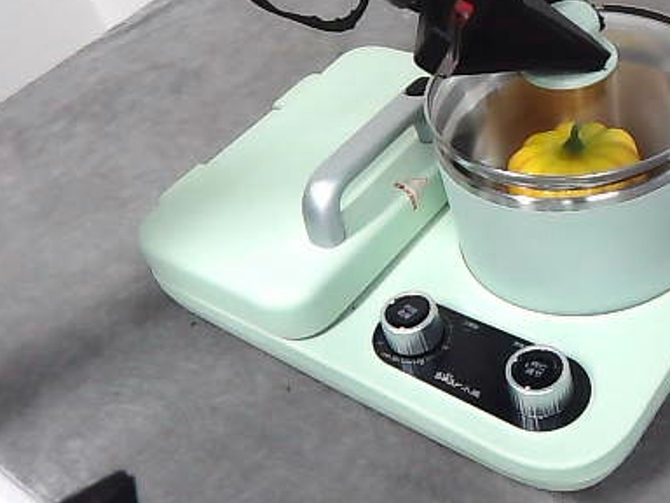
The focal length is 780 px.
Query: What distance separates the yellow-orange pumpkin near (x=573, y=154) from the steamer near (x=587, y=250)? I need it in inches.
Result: 2.8 in
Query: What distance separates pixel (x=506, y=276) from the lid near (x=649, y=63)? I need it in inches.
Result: 5.8 in
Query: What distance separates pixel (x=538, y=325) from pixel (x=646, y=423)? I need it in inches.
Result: 3.1 in
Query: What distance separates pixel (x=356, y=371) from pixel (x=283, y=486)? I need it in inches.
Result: 3.4 in
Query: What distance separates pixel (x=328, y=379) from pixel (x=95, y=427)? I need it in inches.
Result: 7.1 in
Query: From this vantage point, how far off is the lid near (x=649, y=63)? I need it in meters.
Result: 0.440 m
